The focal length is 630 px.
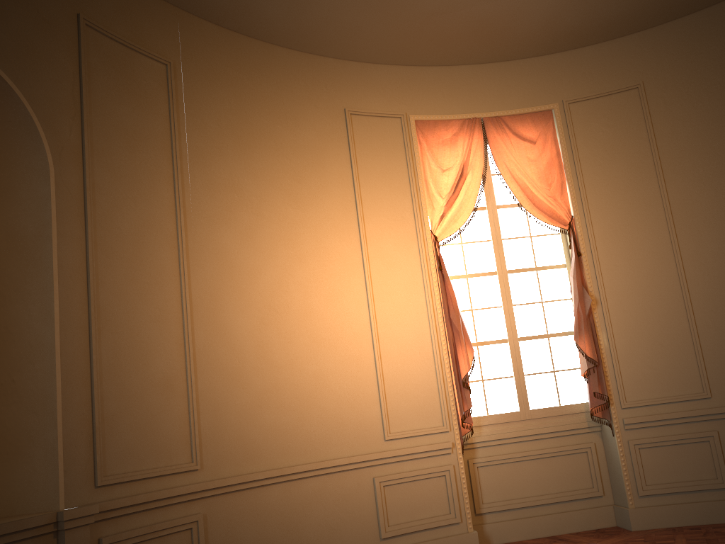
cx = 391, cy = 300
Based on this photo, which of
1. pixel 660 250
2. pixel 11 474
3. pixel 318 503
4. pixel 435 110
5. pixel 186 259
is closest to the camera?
pixel 11 474

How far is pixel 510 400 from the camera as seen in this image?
5.49m

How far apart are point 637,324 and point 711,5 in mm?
2832

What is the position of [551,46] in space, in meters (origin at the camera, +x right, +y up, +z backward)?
(1.47, 2.33, -5.74)

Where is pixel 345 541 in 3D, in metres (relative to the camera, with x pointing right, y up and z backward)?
(-0.34, -1.75, -4.56)

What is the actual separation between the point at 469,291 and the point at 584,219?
1200 millimetres

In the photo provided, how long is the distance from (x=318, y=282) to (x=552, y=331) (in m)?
2.18

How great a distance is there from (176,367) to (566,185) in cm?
370

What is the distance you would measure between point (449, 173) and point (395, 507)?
9.49 feet

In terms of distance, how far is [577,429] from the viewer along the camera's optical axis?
17.9ft

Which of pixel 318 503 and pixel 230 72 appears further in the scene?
pixel 230 72

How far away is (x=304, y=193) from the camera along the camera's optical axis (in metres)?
5.03

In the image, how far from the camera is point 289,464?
14.5 feet

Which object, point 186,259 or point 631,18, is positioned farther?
point 631,18

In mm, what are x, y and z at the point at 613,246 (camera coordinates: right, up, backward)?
(1939, 473, -5484)

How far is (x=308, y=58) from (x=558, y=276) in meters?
2.93

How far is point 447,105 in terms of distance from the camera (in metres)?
5.76

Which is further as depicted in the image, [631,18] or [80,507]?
[631,18]

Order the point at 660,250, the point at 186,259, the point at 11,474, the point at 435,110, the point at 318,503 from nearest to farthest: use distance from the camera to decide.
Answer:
the point at 11,474
the point at 186,259
the point at 318,503
the point at 660,250
the point at 435,110

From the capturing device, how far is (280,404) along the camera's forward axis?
449 centimetres

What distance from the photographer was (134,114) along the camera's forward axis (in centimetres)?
409

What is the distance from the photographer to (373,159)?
5428mm

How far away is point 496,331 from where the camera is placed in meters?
5.60
